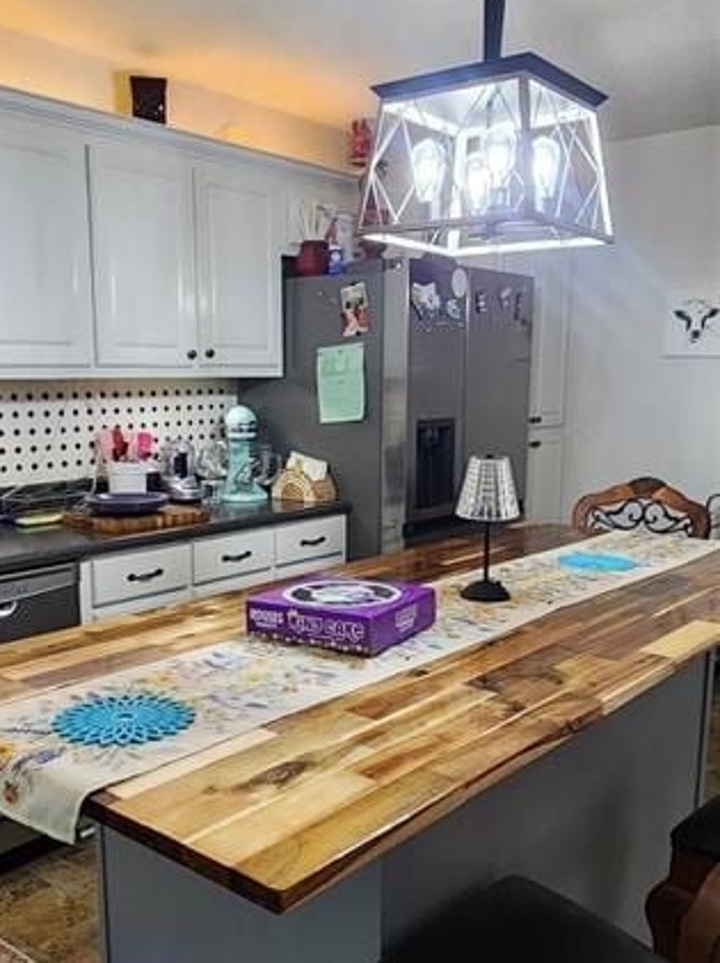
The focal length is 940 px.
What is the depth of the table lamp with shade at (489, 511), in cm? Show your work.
Edges: (488, 455), (488, 603)
True size ≈ 28.3 cm
Size in the image = 603 − 455 = 148 px
Depth = focal length × true size ÷ size in the image = 940 × 28.3 ÷ 148 = 179.7 cm
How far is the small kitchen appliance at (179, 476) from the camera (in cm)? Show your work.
Edges: (178, 442), (184, 504)
True size ≈ 23.5 cm
Size in the image = √((184 − 178)² + (504 − 442)²) = 62 px
Depth = focal length × true size ÷ size in the image = 940 × 23.5 ÷ 62 = 356.3 cm
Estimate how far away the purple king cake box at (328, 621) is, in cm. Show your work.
Edges: (245, 604), (435, 623)
True size ≈ 32.2 cm
Size in the image = √((435 − 245)² + (623 − 604)²) = 191 px
Depth = focal length × true size ÷ size in the image = 940 × 32.2 ÷ 191 = 158.5 cm
